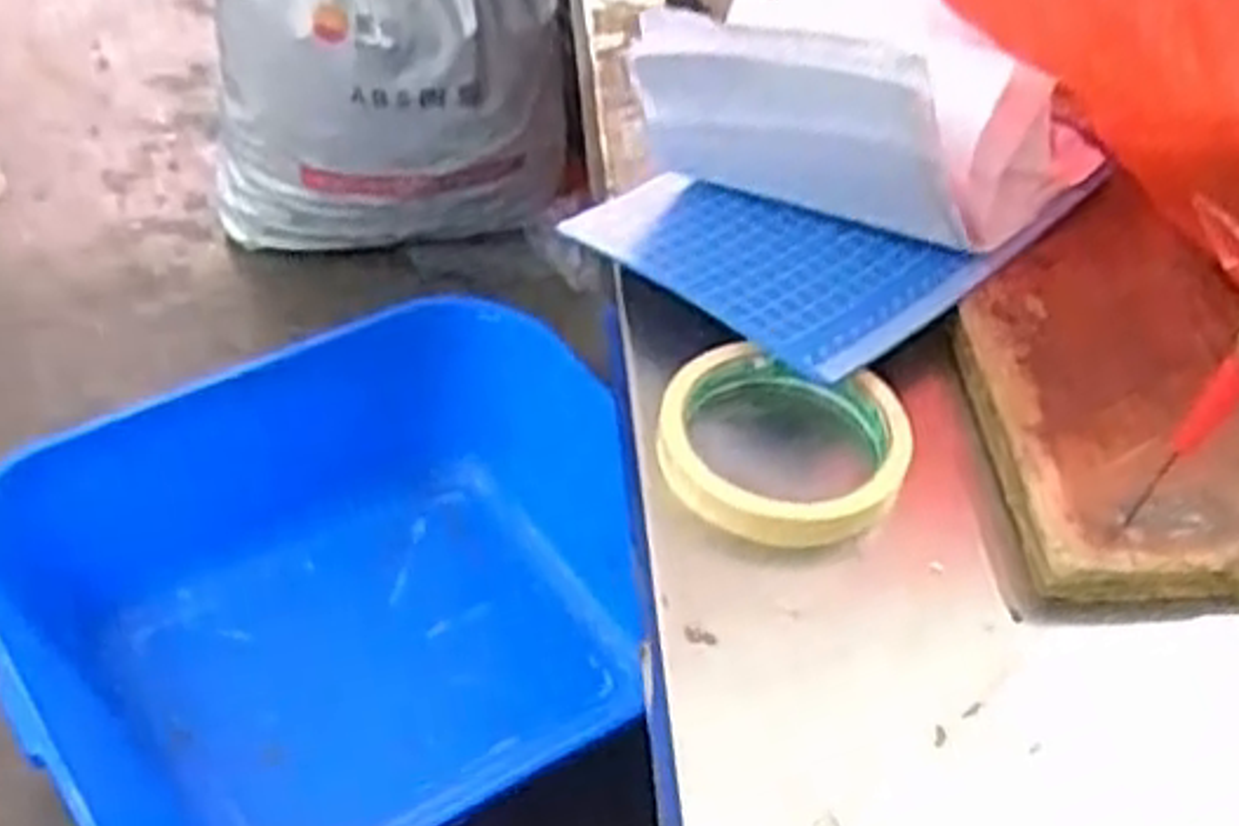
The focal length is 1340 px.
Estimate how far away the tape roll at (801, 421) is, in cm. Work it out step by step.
Edge pixels: (655, 448), (912, 448)
Real size ≈ 9.8 cm
Apparent size = 912 - 655 = 257 px
Depth = focal length * real size / apparent size = 1340 * 9.8 / 257 = 51.1 cm
